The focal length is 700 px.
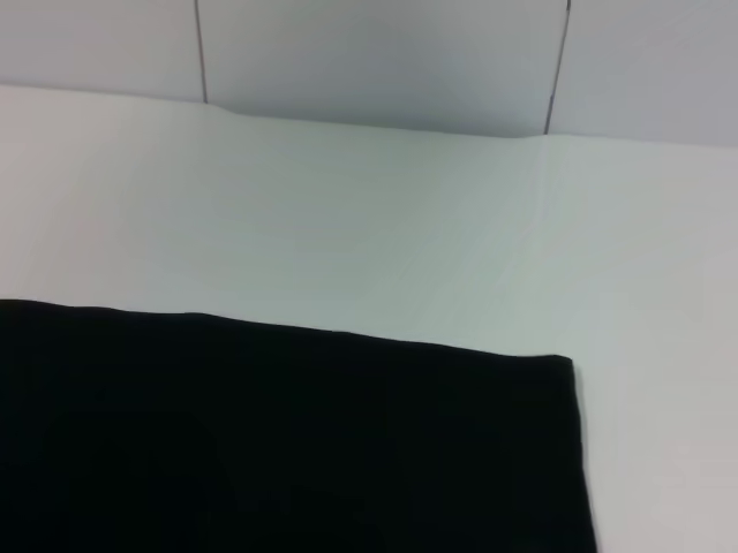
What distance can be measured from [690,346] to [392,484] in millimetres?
226

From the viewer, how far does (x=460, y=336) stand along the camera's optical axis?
0.450 metres

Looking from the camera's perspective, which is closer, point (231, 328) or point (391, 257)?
point (231, 328)

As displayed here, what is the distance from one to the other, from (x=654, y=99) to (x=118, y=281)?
0.518 meters

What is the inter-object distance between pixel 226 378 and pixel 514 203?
1.074ft

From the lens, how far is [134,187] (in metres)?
0.640

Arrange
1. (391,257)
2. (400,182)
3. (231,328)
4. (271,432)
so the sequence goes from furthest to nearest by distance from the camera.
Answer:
1. (400,182)
2. (391,257)
3. (231,328)
4. (271,432)

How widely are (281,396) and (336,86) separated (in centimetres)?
46.3

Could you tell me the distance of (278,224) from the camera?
581 millimetres

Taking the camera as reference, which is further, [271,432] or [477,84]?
[477,84]

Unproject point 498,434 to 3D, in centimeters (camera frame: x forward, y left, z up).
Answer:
(37.5, -6.6, -8.4)

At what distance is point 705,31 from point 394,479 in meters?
0.517

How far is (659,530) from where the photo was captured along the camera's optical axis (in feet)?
1.070

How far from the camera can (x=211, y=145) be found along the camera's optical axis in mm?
730

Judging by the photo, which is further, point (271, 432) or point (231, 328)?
point (231, 328)

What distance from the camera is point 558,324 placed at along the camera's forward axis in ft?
1.527

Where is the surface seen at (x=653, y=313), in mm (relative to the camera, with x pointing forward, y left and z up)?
(479, -189, -24)

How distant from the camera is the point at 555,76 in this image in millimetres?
690

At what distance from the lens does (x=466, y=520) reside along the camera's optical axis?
0.327 m

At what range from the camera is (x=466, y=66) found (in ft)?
2.310

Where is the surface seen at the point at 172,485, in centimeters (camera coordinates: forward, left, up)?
(34.1, 9.9, -10.1)

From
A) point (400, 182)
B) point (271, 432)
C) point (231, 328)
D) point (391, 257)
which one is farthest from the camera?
point (400, 182)

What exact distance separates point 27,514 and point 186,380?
4.27 inches
